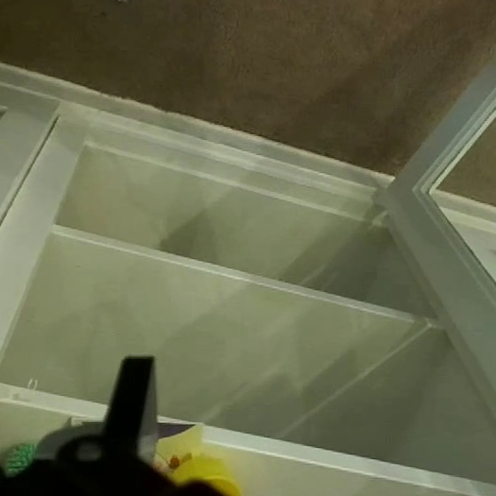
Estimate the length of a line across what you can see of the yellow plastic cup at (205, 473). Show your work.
Actual size ≈ 5.3 cm
Edges: (180, 465), (237, 484)
Apparent size = √((237 − 180)² + (484 − 465)²) = 60 px
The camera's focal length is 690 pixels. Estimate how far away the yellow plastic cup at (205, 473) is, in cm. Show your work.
Distance = focal length × actual size ÷ apparent size = 690 × 5.3 ÷ 60 = 61.0 cm
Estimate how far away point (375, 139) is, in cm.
114.0
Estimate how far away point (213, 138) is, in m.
1.09
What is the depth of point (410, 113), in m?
1.12
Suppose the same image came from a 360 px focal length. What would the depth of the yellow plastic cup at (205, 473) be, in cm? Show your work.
Distance = focal length × actual size ÷ apparent size = 360 × 5.3 ÷ 60 = 31.8 cm
